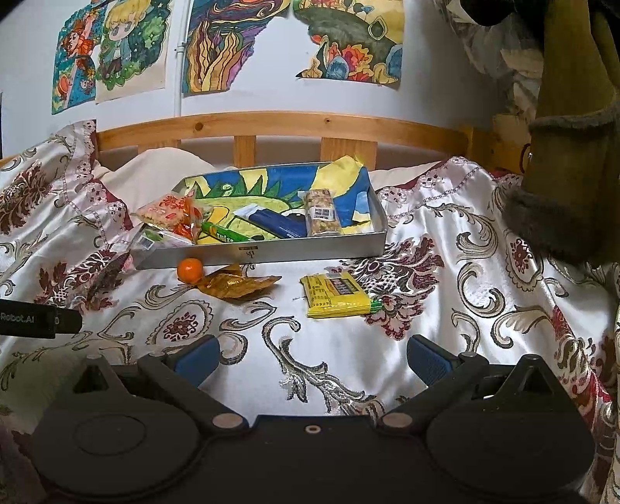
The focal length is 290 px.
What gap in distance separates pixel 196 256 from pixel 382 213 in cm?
24.6

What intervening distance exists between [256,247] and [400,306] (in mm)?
179

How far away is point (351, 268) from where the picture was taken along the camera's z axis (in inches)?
13.52

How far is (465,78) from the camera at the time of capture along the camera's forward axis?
1.683 ft

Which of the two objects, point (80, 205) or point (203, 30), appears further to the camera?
point (203, 30)

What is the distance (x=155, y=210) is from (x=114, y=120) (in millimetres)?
500

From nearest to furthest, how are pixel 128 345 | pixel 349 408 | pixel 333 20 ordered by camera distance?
pixel 349 408 < pixel 128 345 < pixel 333 20

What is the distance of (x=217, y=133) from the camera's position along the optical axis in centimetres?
55.7

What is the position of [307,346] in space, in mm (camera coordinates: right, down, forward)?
(-5, 56, 203)

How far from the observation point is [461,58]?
490 millimetres

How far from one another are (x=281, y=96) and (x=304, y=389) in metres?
0.62

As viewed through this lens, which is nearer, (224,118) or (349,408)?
(349,408)

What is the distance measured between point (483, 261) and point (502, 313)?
0.235ft

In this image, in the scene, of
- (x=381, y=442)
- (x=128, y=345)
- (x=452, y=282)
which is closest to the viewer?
(x=381, y=442)

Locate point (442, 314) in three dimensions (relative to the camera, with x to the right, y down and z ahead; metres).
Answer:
(0.109, 0.038, 0.226)

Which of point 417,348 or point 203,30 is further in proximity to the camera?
point 203,30

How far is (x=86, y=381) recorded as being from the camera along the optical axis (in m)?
0.06

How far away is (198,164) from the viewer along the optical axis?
548 millimetres

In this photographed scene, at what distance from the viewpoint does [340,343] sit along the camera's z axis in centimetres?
20.9

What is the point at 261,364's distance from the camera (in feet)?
0.61

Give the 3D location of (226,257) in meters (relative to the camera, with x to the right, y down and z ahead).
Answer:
(-0.108, -0.014, 0.348)

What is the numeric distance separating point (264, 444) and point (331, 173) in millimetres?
514

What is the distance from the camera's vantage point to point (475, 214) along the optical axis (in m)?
0.34
